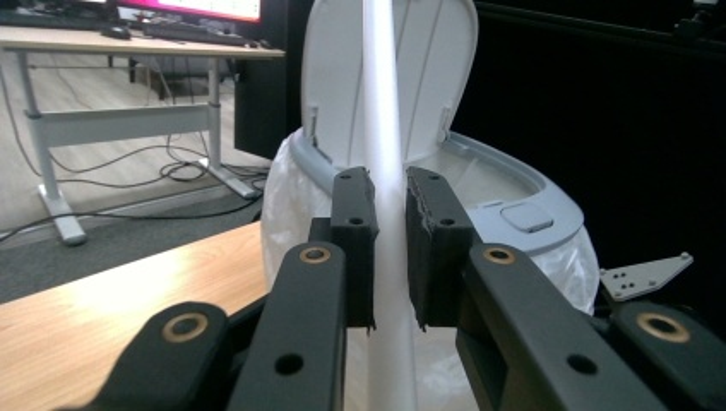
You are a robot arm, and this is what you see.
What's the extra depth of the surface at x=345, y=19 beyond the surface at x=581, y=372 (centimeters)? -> 20 centimetres
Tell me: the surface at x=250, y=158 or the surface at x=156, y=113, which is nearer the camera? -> the surface at x=156, y=113
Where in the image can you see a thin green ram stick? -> not in this picture
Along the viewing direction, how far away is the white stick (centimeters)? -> 13 centimetres
